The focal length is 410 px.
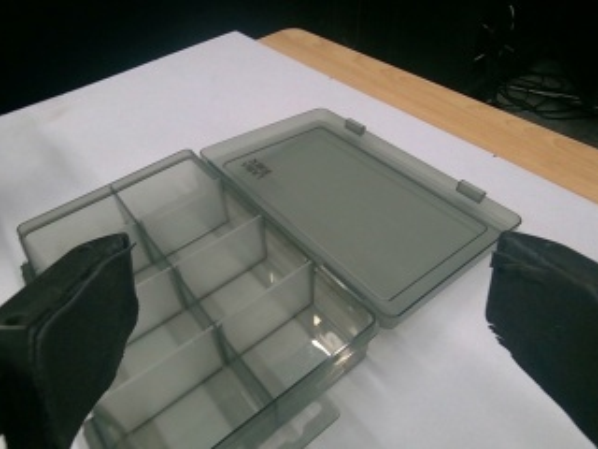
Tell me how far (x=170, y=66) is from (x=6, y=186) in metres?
0.246

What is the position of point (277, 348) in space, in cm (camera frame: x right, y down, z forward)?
(-1.3, 7.2, 23.6)

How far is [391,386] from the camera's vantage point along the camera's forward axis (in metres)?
0.222

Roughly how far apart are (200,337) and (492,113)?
14.88 inches

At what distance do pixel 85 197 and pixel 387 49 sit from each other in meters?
1.347

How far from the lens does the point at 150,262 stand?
0.277m

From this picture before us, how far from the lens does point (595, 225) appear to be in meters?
0.294

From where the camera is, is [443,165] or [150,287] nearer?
[150,287]

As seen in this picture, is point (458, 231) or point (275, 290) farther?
point (458, 231)

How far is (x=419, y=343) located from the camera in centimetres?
23.9

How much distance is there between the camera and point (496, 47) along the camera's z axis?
155.9 cm

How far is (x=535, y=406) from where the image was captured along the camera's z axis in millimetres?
213

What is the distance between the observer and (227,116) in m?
0.414

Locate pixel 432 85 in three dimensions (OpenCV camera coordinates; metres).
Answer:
(0.152, -0.159, 0.474)

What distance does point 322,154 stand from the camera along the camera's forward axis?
1.188 ft

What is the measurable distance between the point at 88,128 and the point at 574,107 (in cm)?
178.8

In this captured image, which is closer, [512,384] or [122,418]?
[122,418]

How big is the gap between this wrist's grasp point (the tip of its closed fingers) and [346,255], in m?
0.172

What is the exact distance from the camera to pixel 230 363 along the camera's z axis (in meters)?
0.218

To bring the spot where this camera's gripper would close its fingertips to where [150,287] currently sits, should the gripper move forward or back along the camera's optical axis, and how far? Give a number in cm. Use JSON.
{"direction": "forward", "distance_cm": 11.1}

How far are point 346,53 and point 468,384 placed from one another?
448mm

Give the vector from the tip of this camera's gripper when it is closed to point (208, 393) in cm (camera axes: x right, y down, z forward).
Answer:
(-5.1, 8.5, 10.5)

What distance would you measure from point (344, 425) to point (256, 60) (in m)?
0.429

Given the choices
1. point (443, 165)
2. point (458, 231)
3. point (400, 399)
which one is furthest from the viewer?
point (443, 165)

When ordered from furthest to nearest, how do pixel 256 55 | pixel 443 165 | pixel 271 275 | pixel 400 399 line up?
pixel 256 55 > pixel 443 165 > pixel 271 275 > pixel 400 399

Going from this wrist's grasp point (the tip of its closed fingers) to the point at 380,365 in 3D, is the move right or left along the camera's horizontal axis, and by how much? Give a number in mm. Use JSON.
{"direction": "right", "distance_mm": 43}

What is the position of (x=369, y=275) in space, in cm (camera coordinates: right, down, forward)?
(4.5, 3.3, 26.7)
